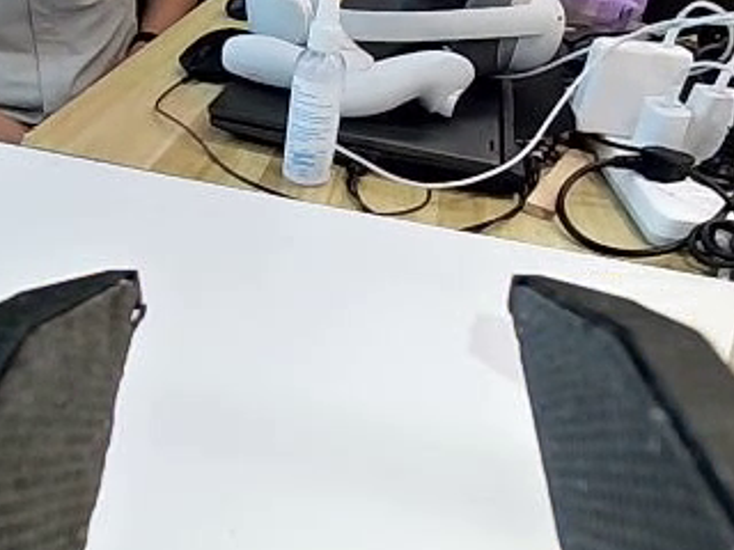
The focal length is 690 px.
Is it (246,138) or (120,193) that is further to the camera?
(246,138)

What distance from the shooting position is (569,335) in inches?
3.20

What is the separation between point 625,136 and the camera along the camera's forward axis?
0.598 metres

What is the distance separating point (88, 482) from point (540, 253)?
425 millimetres

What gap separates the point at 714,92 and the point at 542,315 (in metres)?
0.552

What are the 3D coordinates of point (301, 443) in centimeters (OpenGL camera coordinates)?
(-3.0, -7.6, -31.1)

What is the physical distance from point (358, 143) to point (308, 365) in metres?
0.241

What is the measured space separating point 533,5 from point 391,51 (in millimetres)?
142

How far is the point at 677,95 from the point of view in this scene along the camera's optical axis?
57.7 centimetres

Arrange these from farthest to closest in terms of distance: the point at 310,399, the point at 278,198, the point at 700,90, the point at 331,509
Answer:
the point at 700,90
the point at 278,198
the point at 310,399
the point at 331,509

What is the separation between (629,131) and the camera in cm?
59.6

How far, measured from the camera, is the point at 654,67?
22.61 inches

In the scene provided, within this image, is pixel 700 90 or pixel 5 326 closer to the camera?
pixel 5 326

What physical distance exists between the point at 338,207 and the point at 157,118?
0.192 m

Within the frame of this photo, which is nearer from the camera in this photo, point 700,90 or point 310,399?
point 310,399

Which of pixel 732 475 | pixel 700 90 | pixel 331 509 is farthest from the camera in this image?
pixel 700 90

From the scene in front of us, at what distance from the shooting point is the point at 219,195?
0.478m

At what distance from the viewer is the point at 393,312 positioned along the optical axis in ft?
1.311

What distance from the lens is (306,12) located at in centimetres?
58.5

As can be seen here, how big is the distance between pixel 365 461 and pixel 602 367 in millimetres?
247

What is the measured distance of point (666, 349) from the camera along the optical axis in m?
0.070

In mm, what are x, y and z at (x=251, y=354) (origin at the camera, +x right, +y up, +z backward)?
(-60, -41, -353)

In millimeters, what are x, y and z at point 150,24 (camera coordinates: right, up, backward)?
(-329, 380, -1035)
